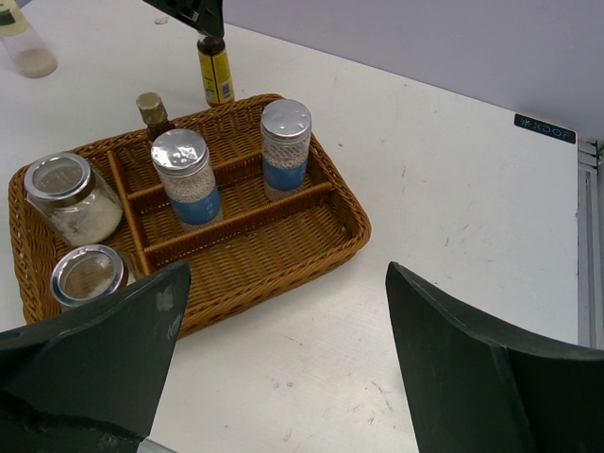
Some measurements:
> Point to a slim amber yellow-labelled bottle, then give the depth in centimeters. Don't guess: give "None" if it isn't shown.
(217, 71), 50.6 centimeters
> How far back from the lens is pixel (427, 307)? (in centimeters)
10.2
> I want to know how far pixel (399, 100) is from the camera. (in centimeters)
67.4
